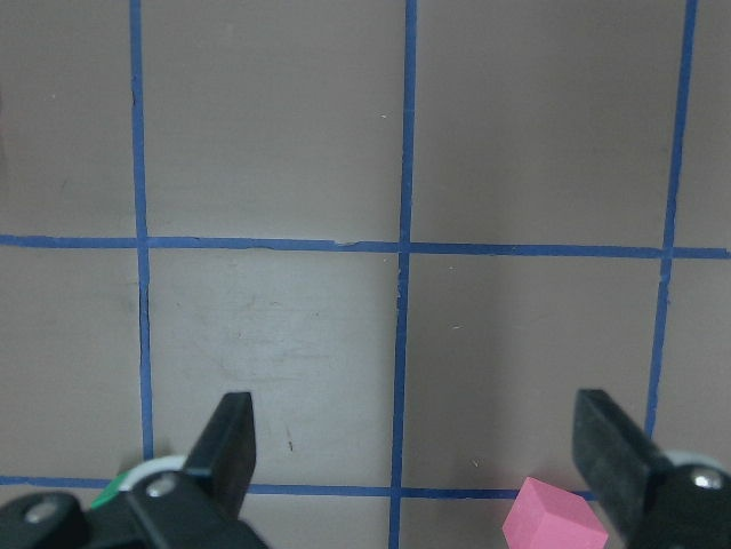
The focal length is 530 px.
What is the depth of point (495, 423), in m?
0.502
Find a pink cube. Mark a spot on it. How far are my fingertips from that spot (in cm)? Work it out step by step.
Where the fingertips would meet: pixel (413, 402), depth ~ 15.9 cm
Pink cube: pixel (555, 519), depth ~ 44.9 cm
Forward = object depth - fingertip depth = 44.9 - 15.9 = 29.0 cm
Right of the fingertips ~ 14.1 cm
Down from the fingertips ~ 17.0 cm
Total distance = sqrt(forward**2 + right**2 + down**2) = sqrt(29.0**2 + 14.1**2 + 17.0**2) = 36.5 cm
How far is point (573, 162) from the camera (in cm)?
47.1
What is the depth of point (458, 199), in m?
0.475
